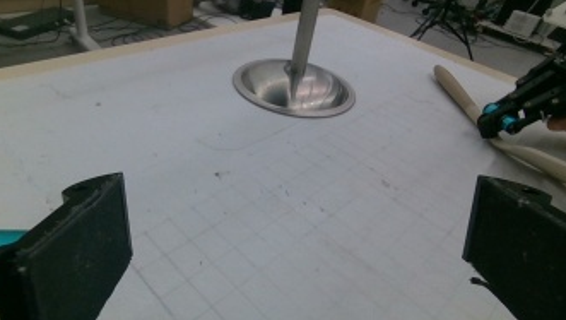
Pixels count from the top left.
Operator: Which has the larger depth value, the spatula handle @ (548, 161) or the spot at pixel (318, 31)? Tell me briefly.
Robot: The spot at pixel (318, 31) is more distant.
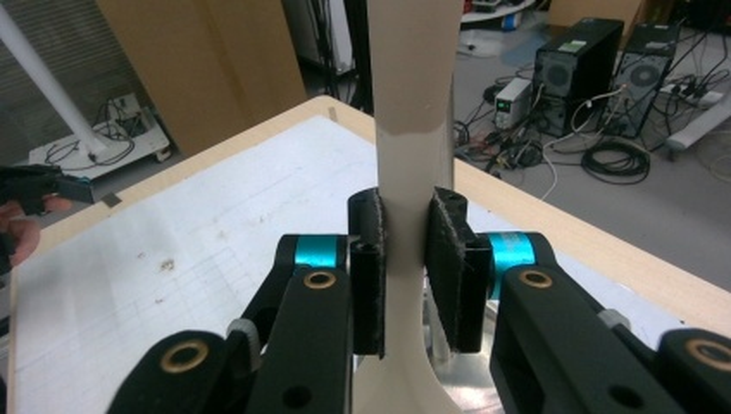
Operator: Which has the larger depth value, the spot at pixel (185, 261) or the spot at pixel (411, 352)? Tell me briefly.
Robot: The spot at pixel (185, 261) is more distant.
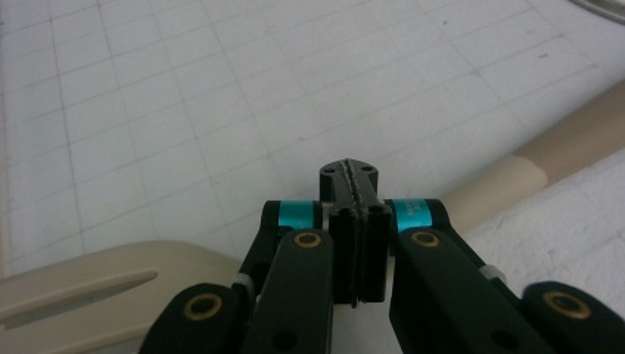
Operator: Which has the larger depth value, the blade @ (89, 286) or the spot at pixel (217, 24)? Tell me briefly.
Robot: The spot at pixel (217, 24) is more distant.
